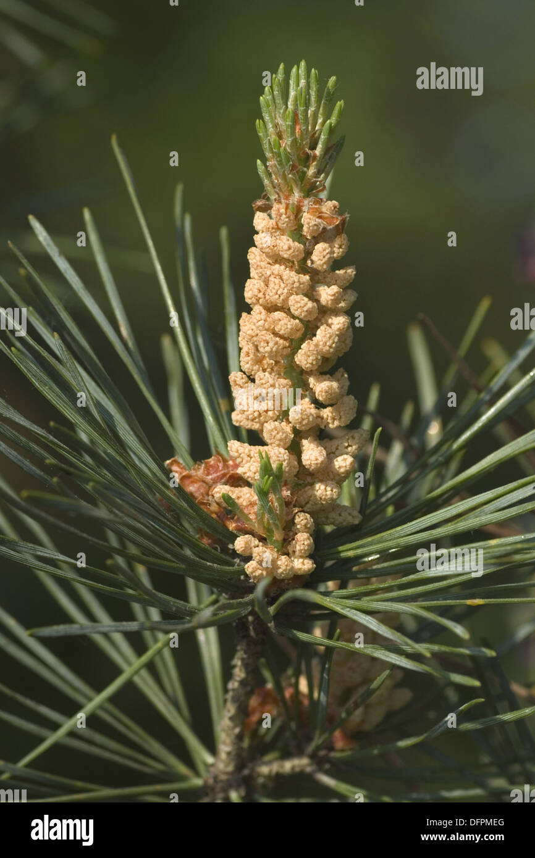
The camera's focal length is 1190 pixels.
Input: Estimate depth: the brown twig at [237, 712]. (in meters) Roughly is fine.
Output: 0.18m.
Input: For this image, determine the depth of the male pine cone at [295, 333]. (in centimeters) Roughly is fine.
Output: 16cm.
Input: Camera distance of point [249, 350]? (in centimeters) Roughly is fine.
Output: 17cm.
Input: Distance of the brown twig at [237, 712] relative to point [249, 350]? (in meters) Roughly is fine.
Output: 0.06m.
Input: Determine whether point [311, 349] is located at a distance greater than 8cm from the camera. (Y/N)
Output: Y.
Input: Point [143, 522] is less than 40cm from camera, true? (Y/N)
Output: Y.
